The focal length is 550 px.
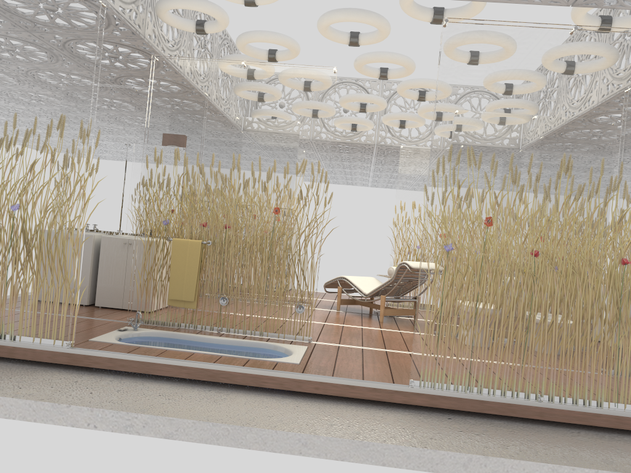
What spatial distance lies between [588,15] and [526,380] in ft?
10.2

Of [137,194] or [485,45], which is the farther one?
[137,194]

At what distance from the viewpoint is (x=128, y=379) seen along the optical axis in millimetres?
3963

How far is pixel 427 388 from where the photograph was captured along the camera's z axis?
12.6 ft

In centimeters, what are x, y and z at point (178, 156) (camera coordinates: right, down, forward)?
(-132, -77, 526)

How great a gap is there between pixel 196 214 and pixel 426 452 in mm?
3109

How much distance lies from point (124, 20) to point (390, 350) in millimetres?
3908

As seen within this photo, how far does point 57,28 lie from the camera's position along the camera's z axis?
4064mm

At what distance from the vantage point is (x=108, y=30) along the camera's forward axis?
17.3 feet

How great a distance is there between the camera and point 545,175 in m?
3.76

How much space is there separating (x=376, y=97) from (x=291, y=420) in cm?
551

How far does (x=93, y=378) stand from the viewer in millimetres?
3916

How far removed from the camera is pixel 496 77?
3.80 m

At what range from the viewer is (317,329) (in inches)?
234

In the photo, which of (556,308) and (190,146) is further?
(190,146)

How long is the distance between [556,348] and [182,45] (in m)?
5.22

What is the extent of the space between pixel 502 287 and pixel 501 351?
17.4 inches

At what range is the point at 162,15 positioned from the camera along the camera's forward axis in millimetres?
5290

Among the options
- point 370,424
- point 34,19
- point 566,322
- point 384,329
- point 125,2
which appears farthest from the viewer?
point 384,329

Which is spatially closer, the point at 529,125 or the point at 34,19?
the point at 529,125

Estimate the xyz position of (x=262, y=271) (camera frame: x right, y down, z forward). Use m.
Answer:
(-0.50, 0.34, 5.18)

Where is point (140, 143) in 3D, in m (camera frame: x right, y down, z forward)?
(-2.10, -1.12, 6.58)

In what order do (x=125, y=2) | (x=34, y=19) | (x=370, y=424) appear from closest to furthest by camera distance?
1. (x=370, y=424)
2. (x=34, y=19)
3. (x=125, y=2)
